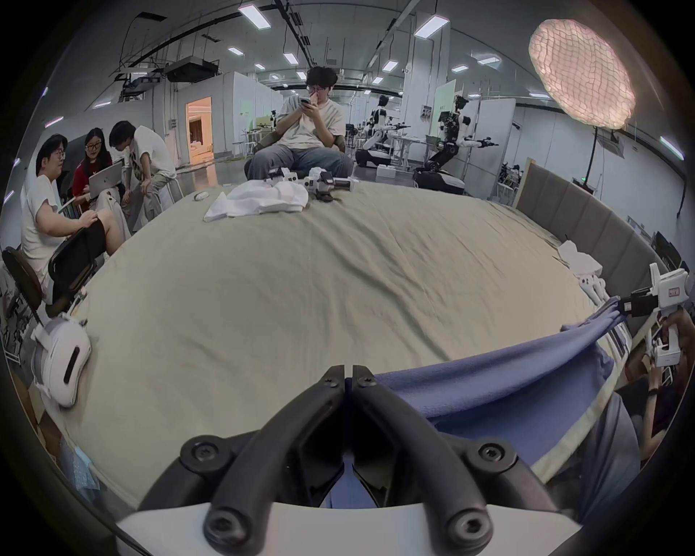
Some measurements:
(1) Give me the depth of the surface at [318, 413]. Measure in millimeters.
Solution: 69
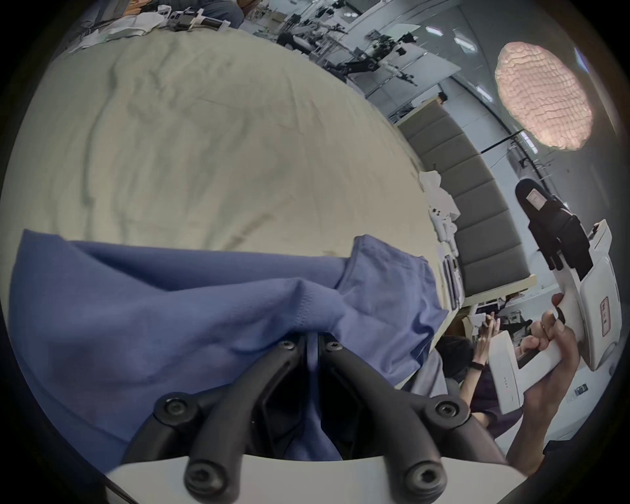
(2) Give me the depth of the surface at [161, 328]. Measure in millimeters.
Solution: 71
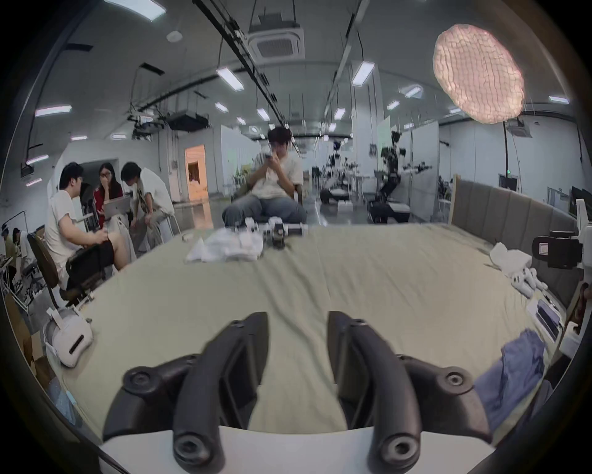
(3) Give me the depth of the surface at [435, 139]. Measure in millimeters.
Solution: 1888
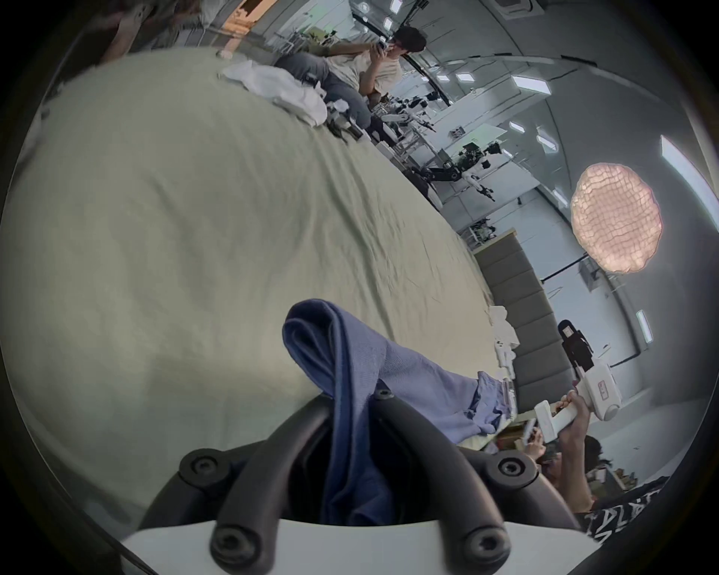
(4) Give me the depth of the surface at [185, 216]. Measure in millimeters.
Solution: 168
